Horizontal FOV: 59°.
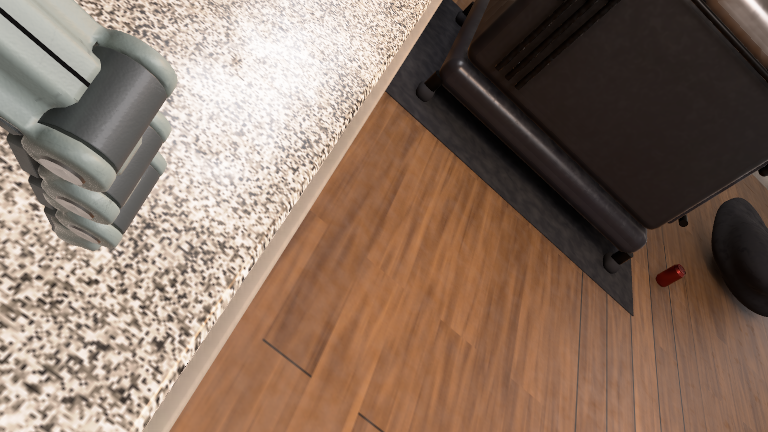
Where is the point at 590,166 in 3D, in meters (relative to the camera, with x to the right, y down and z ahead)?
(0.787, -0.189, 2.597)

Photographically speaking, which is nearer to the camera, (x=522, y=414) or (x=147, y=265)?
(x=147, y=265)

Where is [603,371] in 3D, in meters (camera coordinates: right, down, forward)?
(0.758, 0.537, 2.353)

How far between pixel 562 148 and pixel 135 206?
8.431ft

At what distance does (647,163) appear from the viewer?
8.296ft

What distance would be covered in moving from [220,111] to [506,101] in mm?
2153

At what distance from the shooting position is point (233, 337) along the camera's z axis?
1.455 meters

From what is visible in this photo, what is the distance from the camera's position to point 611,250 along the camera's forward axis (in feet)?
9.639

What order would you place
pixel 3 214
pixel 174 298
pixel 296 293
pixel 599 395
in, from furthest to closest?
pixel 599 395 > pixel 296 293 > pixel 174 298 > pixel 3 214

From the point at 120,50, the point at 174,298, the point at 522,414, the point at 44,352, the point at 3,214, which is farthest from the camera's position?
the point at 522,414

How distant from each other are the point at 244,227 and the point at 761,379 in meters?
3.448

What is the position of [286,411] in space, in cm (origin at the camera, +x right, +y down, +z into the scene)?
(-20.6, 41.2, 143.7)

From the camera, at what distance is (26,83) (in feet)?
0.333

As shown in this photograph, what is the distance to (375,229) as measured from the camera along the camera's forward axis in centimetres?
197.7

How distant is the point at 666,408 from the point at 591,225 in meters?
0.817

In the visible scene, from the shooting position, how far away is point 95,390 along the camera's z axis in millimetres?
335

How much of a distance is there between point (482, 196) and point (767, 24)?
1.067 m

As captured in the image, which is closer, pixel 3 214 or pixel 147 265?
pixel 3 214

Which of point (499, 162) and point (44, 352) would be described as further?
point (499, 162)

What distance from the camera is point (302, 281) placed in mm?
1676

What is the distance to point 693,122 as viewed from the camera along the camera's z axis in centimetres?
239.8

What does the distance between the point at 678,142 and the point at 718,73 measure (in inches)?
10.97

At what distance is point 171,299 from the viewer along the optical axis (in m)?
0.391
